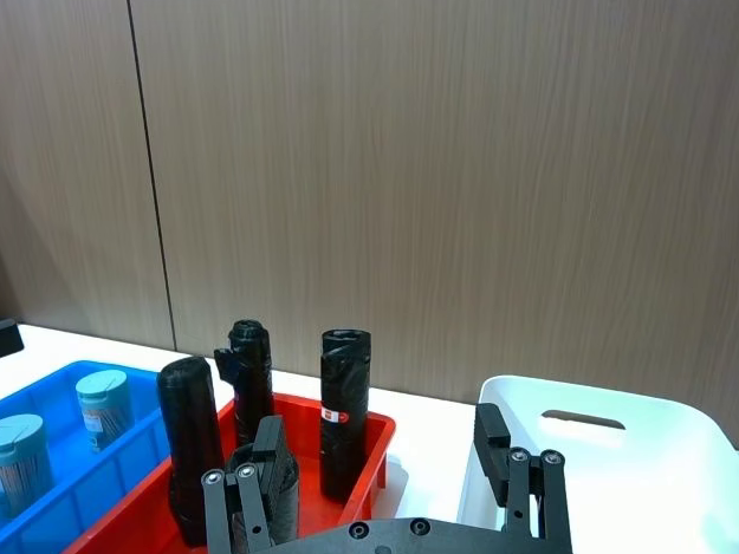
Can you tell how far the cotton swabs seen at <103, 402> is from the camera? (in millimetres) Digits only. Answer: 482
Can you tell how far pixel <520, 286> is from the camera? (in millimetres) Digits only. Answer: 556
Determine whether pixel <676, 59> is positioned farther from the camera than pixel <237, 486>. Answer: Yes.
Could you check if pixel <498, 206> is closer to the camera than 200 millimeters? Answer: No.
Depth check: which is nearer the camera, pixel <357, 501> or pixel <355, 183>? Answer: pixel <357, 501>
